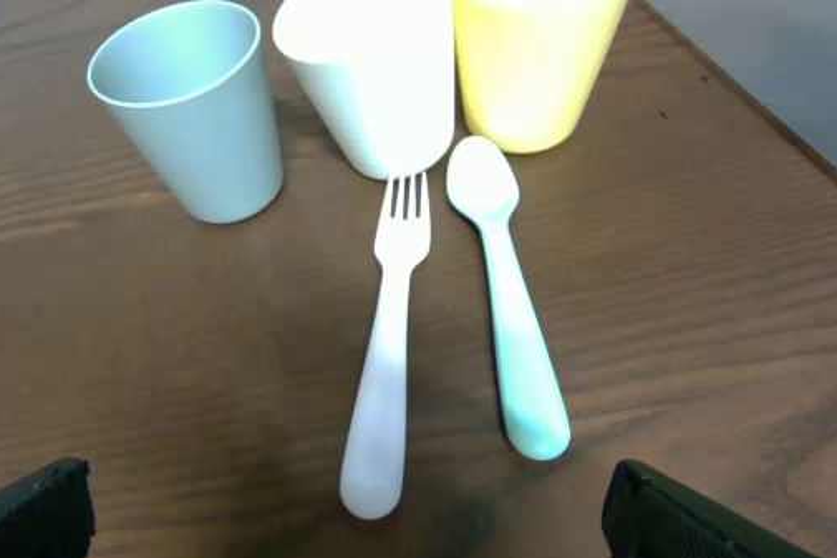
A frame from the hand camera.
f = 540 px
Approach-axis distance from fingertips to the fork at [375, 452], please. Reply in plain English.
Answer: Measured along the approach axis, the fingertips are short of the fork at [375, 452] by 8 cm.
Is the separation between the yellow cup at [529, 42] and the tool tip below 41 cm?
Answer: Yes
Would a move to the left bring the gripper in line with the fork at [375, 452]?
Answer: No
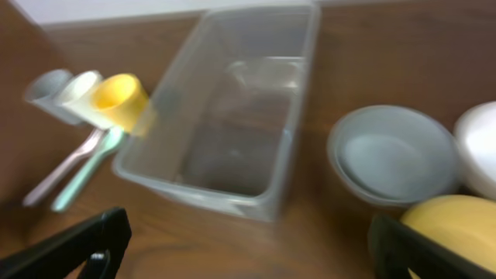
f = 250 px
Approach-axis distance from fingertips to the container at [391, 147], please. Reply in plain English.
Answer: Measured along the approach axis, the fingertips are short of the container at [391, 147] by 21 cm.
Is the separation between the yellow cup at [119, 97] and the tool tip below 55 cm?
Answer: Yes
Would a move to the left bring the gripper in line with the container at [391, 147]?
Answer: No
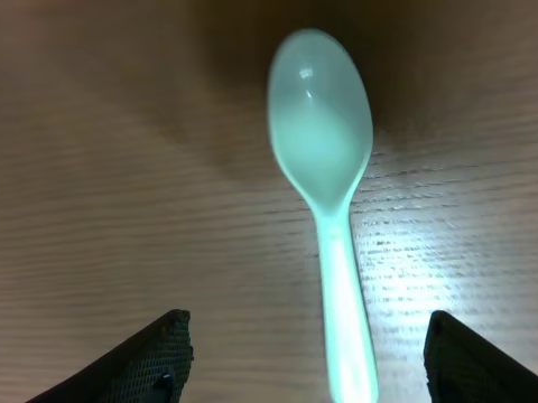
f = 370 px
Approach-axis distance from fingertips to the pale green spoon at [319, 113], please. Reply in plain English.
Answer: Measured along the approach axis, the fingertips are short of the pale green spoon at [319, 113] by 4 cm.
